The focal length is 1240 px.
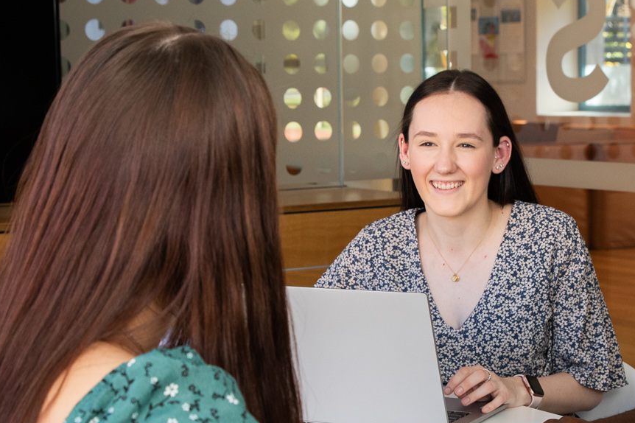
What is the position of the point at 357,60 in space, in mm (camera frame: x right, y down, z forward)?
(169, -622, 5182)

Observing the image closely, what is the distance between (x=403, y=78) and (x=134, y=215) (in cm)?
432

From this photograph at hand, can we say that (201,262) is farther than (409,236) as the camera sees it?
No

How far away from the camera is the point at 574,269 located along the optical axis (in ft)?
8.52

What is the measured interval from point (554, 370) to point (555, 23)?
2.21 metres

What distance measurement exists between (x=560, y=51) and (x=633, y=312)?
0.97 metres

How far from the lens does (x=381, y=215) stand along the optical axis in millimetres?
4493

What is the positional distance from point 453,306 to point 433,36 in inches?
108

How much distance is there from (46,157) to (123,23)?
13.3ft

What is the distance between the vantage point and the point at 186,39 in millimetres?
1023

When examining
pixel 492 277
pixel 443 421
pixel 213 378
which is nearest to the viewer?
pixel 213 378

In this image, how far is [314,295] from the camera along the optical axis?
1977 mm

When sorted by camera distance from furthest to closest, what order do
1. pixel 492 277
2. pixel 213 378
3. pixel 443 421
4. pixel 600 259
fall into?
pixel 600 259
pixel 492 277
pixel 443 421
pixel 213 378

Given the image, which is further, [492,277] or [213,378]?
[492,277]

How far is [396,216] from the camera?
2.78 metres

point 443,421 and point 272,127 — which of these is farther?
point 443,421

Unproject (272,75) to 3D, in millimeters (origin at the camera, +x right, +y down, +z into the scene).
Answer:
(-176, -545, 5063)

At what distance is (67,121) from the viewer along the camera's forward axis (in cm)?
101

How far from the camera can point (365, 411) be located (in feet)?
6.63

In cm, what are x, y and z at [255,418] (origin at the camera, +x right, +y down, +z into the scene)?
(-5, 17, 100)

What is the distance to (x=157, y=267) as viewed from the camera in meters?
0.98

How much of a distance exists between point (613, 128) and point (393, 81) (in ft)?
3.98

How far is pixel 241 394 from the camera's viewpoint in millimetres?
952
